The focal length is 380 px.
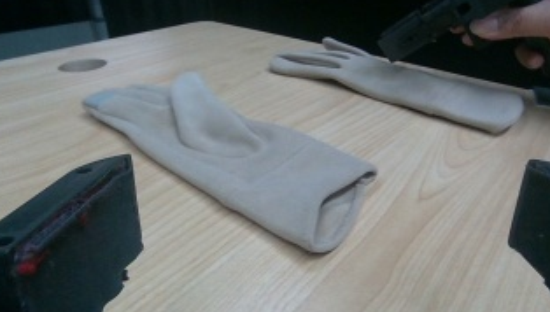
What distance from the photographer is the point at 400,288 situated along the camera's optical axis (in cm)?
16.3

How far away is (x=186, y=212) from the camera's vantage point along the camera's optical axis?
20.8 centimetres

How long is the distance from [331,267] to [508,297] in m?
0.076

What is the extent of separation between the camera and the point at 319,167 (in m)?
0.247

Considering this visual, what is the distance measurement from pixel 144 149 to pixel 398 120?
0.196 meters

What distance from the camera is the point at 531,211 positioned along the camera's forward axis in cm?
8.7

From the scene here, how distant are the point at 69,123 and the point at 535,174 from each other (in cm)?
31.4

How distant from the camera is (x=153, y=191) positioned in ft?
0.739

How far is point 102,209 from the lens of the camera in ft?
0.253

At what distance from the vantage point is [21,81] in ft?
1.264

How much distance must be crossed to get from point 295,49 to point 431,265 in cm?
36.7

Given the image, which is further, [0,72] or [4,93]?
[0,72]

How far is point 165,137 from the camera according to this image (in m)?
0.265

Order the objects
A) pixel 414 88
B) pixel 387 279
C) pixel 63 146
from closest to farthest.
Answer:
pixel 387 279, pixel 63 146, pixel 414 88

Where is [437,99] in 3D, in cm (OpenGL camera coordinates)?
(13.9, 4.9, -32.1)

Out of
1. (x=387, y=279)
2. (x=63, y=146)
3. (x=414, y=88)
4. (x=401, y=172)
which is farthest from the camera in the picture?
(x=414, y=88)

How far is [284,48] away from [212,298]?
0.389 m

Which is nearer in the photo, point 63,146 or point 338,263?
point 338,263

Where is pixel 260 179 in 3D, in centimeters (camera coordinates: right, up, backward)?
(-0.9, -1.4, -23.3)

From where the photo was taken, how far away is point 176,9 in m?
1.227

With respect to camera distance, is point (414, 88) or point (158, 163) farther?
point (414, 88)

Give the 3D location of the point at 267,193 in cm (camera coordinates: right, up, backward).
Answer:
(-0.4, -2.2, -22.3)

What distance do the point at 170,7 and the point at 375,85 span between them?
3.476ft
